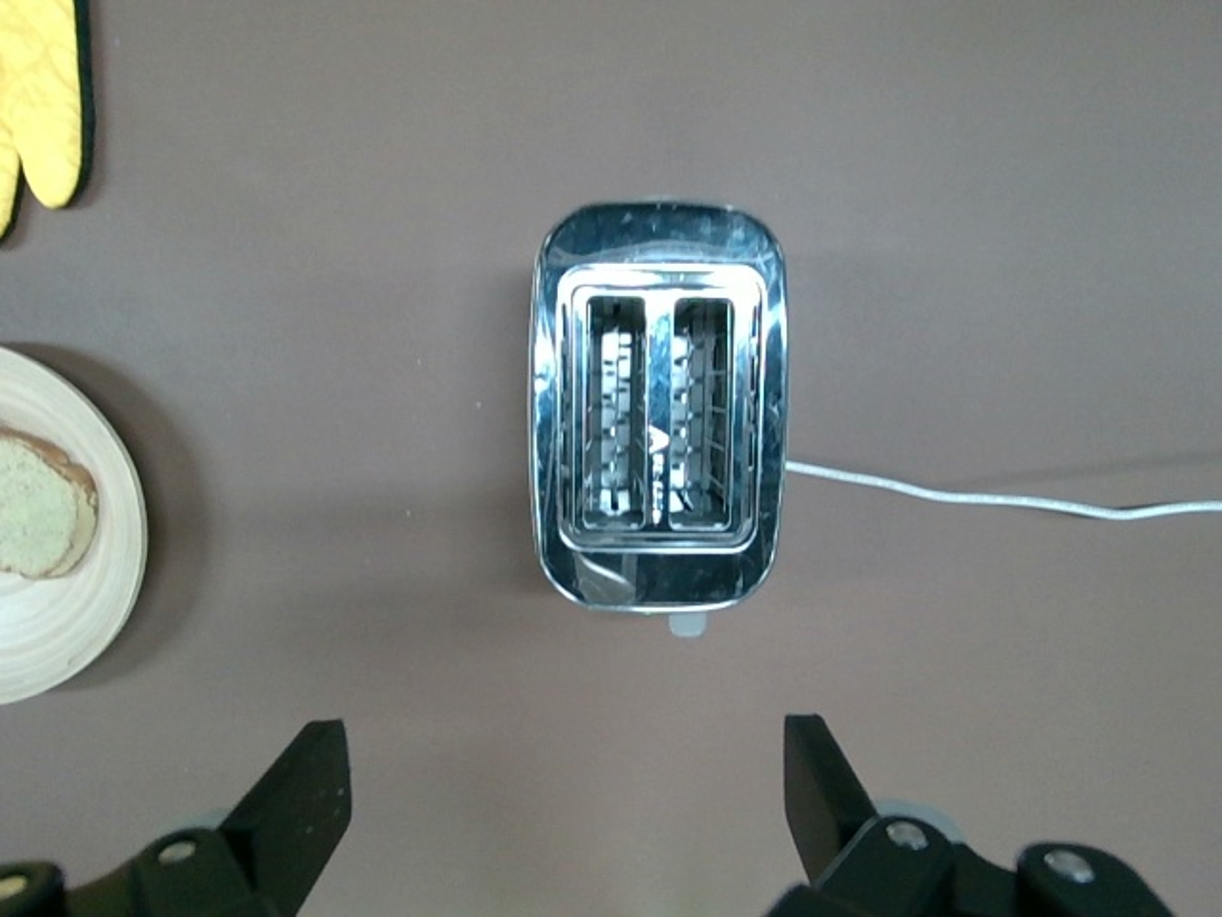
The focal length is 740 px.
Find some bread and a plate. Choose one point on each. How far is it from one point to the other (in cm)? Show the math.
Bread: pixel (48, 495), depth: about 58.7 cm
Plate: pixel (58, 621), depth: about 60.8 cm
Difference in the image plane: about 10.6 cm
Depth difference = 60.8 - 58.7 = 2.1 cm
Straight-line distance = sqrt(difference in the image plane^2 + depth difference^2) = sqrt(10.6^2 + 2.1^2) = 10.8 cm
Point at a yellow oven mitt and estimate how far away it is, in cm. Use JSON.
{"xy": [44, 33], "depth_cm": 56.4}
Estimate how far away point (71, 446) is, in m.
0.583
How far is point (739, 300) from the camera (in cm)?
43.6
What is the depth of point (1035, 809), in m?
0.661
